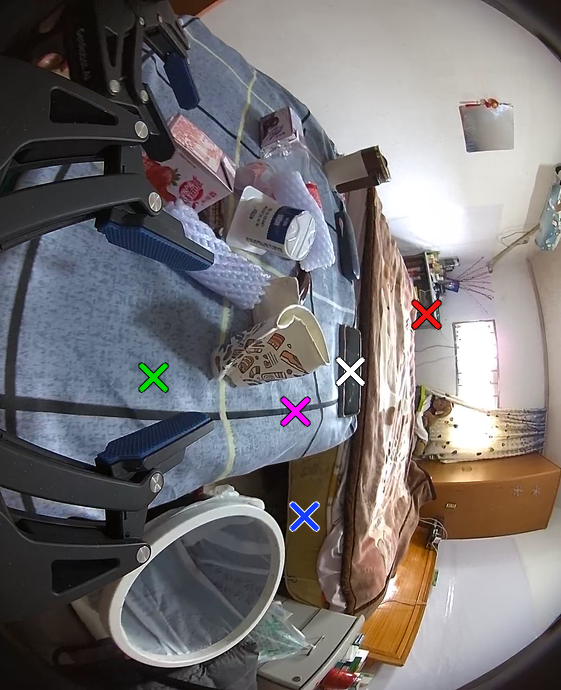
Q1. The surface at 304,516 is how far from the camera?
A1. 0.715 meters.

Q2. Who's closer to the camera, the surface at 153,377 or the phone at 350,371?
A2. The surface at 153,377.

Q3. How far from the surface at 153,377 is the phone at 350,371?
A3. 0.357 meters.

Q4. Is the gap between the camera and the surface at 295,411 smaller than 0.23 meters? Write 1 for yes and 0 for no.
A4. 0

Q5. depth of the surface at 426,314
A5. 2.330 meters.

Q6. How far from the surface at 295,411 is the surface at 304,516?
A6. 0.648 meters.

